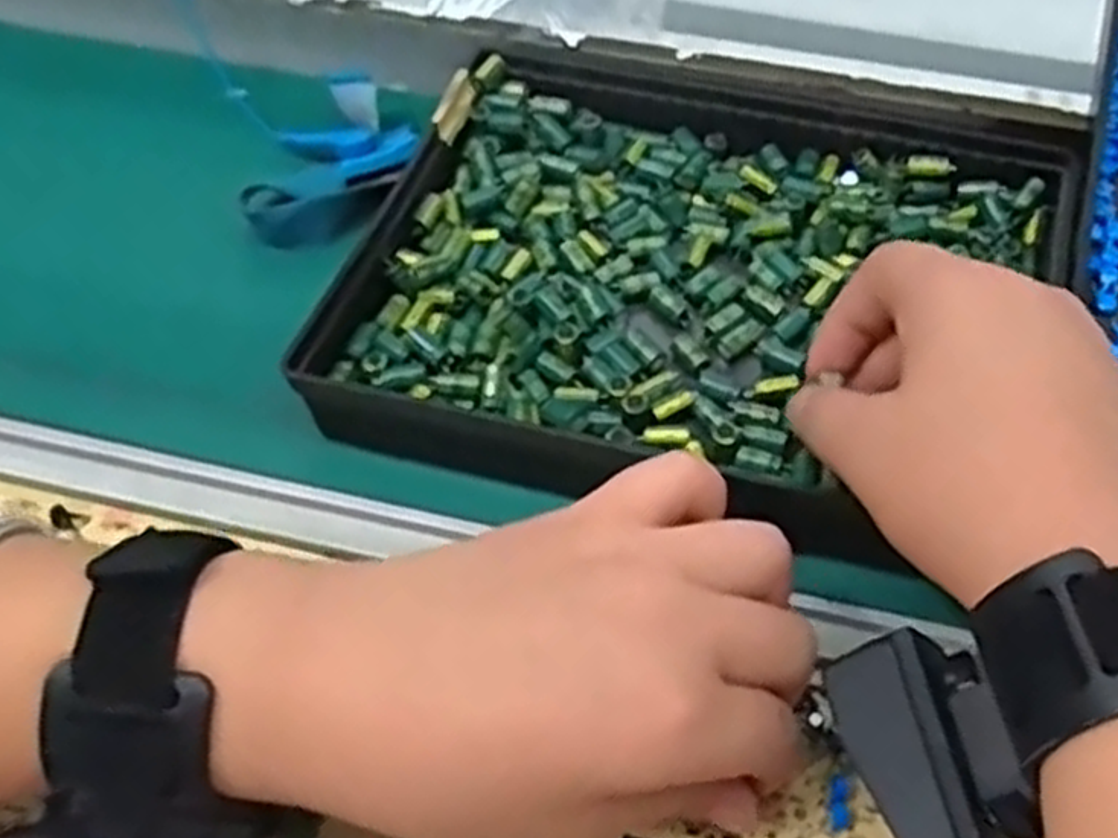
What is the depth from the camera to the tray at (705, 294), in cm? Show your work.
Opposite edges: (434, 124), (1065, 275)
Actual size across the line of sight ≈ 21.9 cm
Size in the image = √((1065 - 434)² + (275 - 124)²) = 649 px
Focal length ≈ 1110 px
Distance = focal length · actual size / size in the image = 1110 · 21.9 / 649 = 37.5 cm
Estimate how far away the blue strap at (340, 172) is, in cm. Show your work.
Opposite edges: (261, 241), (409, 123)
Actual size across the line of sight ≈ 6.9 cm
Size in the image = √((409 - 261)² + (241 - 123)²) = 189 px
Distance = focal length · actual size / size in the image = 1110 · 6.9 / 189 = 40.5 cm
